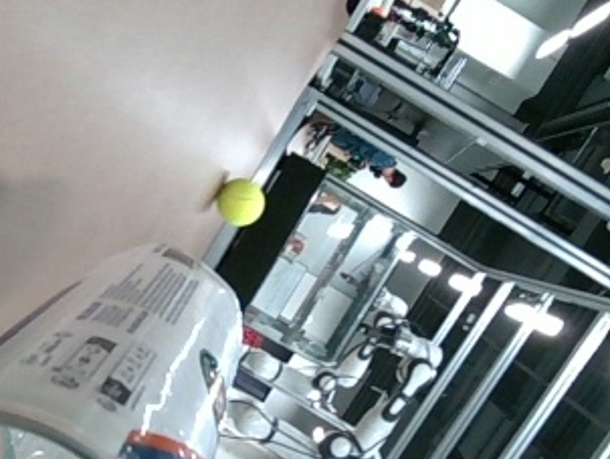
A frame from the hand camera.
Measured from the camera, point 47,33 is 27 centimeters away.
Measured from the camera, point 229,209 is 110 centimeters away.
Measured from the camera, point 166,142 is 57 centimeters away.
